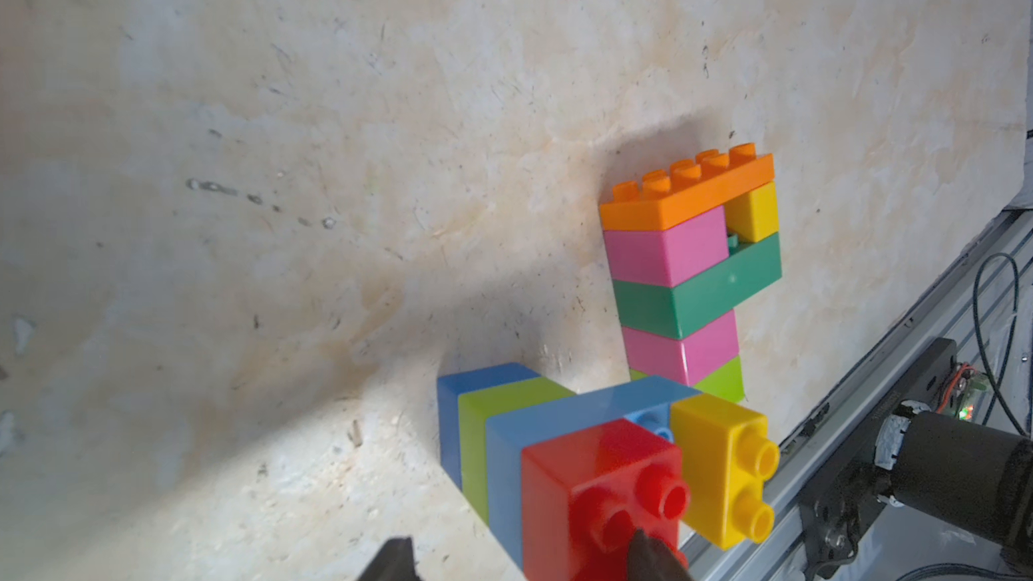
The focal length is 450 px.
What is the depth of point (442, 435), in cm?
14.6
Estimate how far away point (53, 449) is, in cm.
10.2
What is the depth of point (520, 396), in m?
0.13
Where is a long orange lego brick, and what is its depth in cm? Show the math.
Position in the image: (703, 182)
Endpoints: (601, 222), (772, 157)
Apparent size = √((772 - 601)² + (222 - 157)²) = 183 px
True size ≈ 6.6 cm
Depth = focal length · true size / apparent size = 450 · 6.6 / 183 = 16.2 cm
